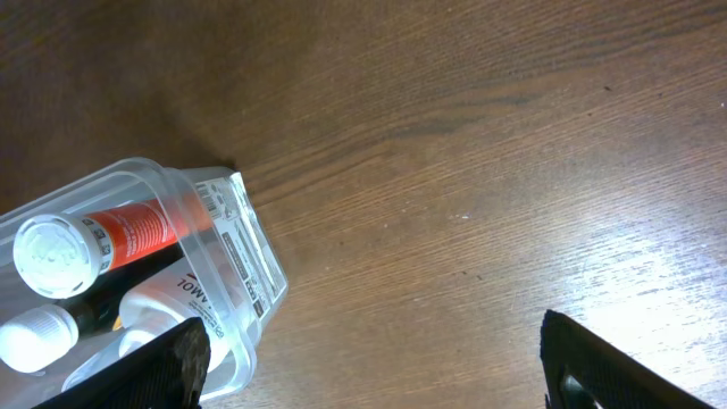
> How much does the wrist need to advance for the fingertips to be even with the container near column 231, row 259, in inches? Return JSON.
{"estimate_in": 4.2}
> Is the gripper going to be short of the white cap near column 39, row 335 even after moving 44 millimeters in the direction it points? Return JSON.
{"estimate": true}
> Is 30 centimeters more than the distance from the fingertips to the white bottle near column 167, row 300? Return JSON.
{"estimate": true}
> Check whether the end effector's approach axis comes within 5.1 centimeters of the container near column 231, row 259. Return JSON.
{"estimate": false}
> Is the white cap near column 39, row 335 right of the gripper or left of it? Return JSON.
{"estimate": "left"}
